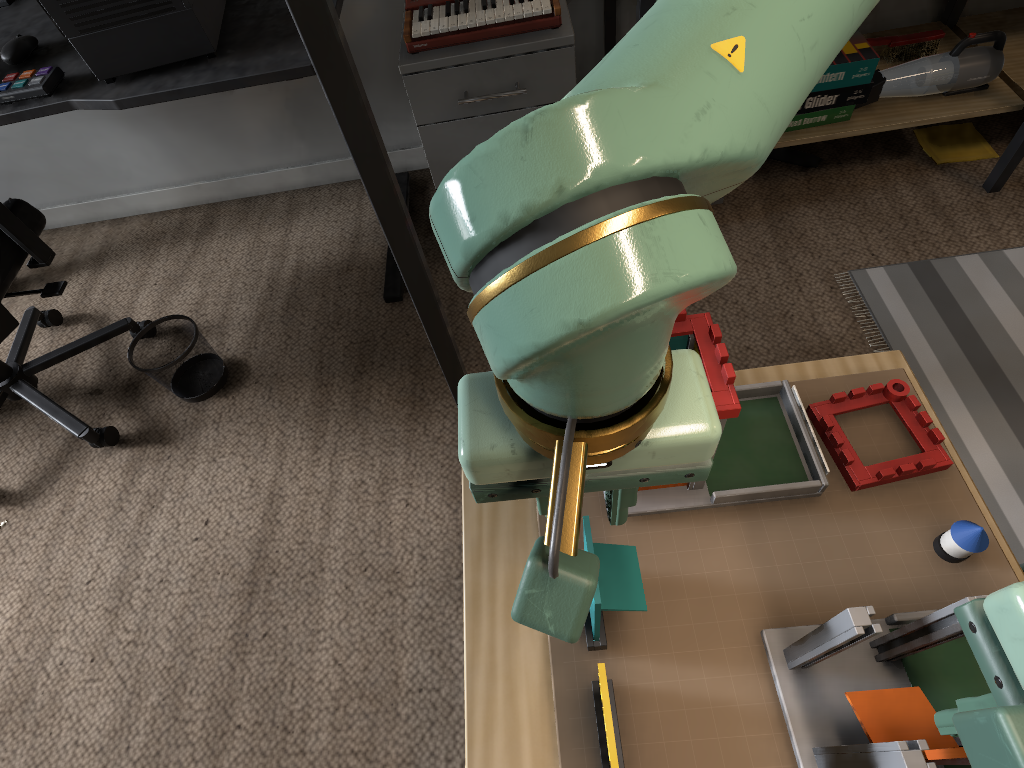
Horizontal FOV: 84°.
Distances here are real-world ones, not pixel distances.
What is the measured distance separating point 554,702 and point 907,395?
43.8 cm

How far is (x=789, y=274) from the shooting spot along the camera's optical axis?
1.688 metres

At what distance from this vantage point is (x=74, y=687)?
1.318m

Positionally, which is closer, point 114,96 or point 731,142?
point 731,142

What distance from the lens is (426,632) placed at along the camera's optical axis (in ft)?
4.188

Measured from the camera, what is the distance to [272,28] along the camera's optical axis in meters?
1.285

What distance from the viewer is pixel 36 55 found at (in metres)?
1.386

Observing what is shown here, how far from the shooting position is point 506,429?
0.245 m

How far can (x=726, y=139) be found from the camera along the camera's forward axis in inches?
6.21

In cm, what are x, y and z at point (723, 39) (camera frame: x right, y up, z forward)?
(5.9, 9.7, 16.1)

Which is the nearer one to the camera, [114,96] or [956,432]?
[114,96]

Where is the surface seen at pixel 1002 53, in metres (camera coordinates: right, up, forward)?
(1.341, 0.904, 1.566)

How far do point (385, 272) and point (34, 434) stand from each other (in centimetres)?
117.6

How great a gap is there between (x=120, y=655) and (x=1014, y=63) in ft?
9.485

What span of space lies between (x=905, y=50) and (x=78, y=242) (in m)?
3.008

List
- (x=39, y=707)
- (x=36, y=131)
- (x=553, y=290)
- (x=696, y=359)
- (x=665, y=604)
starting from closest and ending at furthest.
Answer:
1. (x=553, y=290)
2. (x=696, y=359)
3. (x=665, y=604)
4. (x=39, y=707)
5. (x=36, y=131)

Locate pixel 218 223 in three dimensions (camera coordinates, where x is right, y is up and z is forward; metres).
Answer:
(-1.133, 0.620, 2.212)

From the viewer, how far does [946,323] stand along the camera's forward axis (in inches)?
59.74

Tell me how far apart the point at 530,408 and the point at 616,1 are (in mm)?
1996

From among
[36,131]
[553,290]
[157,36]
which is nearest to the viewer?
[553,290]

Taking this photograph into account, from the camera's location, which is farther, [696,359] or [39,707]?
[39,707]

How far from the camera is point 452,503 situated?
143.8 cm

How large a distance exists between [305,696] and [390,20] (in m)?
1.893
